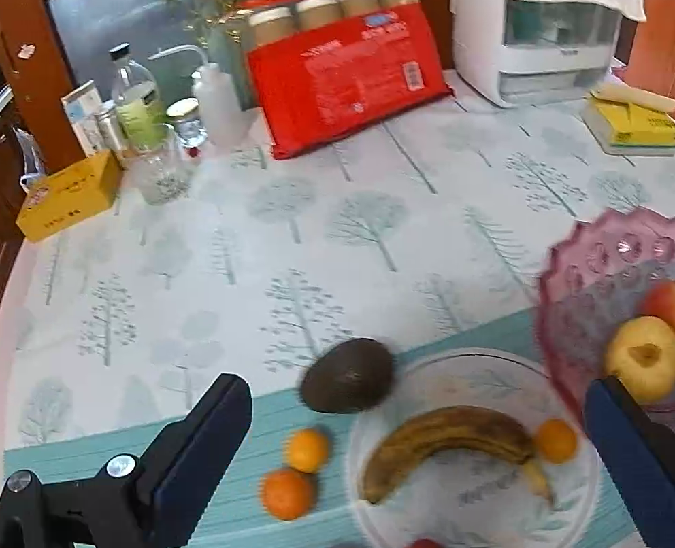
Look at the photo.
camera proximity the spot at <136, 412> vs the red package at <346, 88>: the spot at <136, 412>
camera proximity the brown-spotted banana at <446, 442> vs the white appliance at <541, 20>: the brown-spotted banana
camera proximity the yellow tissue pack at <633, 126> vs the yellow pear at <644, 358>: the yellow pear
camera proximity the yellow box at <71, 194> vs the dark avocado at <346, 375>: the dark avocado
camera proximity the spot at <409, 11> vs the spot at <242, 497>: the spot at <242, 497>
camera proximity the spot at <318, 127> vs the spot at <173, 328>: the spot at <173, 328>
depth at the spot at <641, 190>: 17 in
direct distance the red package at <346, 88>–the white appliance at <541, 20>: 12 in
